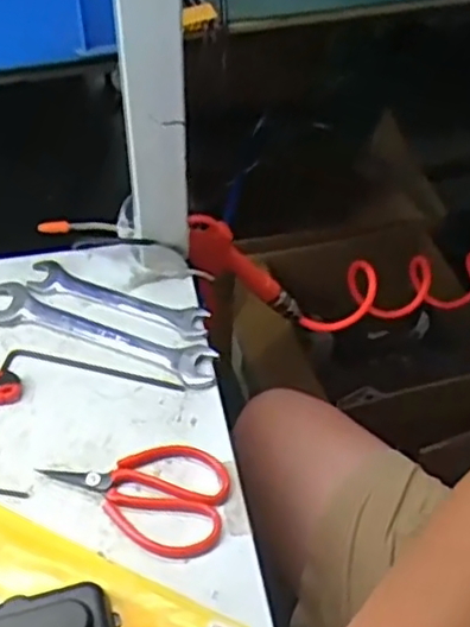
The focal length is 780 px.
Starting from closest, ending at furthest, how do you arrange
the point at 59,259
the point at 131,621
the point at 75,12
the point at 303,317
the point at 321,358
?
the point at 131,621 < the point at 75,12 < the point at 59,259 < the point at 303,317 < the point at 321,358

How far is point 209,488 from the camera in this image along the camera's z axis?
0.525 m

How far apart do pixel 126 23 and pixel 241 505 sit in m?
0.321

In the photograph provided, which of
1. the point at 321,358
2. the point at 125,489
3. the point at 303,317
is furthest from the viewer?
the point at 321,358

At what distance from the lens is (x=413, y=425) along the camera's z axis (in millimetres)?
1031

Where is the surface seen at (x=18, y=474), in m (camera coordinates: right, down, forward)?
(-0.151, 0.112, 0.530)

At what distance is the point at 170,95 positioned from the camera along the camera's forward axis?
0.531 meters

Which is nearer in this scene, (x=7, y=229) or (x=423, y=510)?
(x=423, y=510)

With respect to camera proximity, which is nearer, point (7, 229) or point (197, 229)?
point (197, 229)

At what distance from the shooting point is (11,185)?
1.190 metres

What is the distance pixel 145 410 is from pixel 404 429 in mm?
552

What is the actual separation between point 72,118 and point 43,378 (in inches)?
22.27

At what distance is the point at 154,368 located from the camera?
59.3 centimetres

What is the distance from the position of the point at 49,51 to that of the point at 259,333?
0.632 m

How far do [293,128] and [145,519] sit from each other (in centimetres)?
89.0

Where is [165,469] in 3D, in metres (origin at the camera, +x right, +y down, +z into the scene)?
(-0.048, 0.109, 0.535)

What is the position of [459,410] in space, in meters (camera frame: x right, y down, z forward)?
(0.298, 0.129, 1.030)

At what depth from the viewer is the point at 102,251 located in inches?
25.99

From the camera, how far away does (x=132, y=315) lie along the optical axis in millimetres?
629

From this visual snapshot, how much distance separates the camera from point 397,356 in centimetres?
124.2

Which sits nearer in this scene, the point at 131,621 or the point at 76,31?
the point at 131,621

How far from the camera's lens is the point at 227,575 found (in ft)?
1.614

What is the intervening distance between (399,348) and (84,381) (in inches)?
29.65
